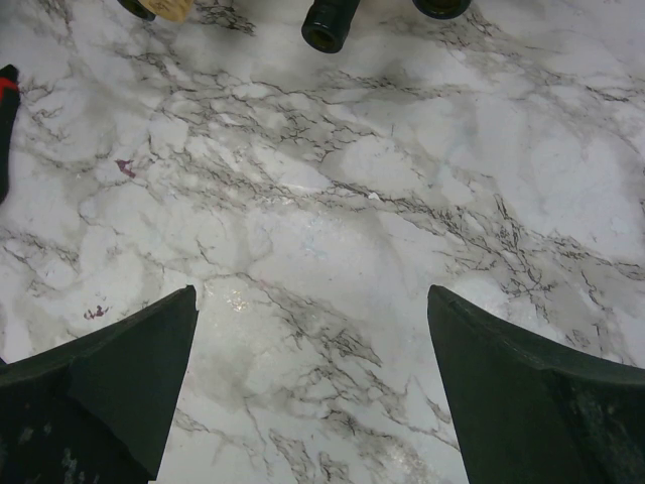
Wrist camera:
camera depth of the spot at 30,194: 15.0 in
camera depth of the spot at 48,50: 15.9 in
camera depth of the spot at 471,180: 11.9 in
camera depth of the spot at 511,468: 3.2 in
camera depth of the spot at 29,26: 16.3 in
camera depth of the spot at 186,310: 5.5 in
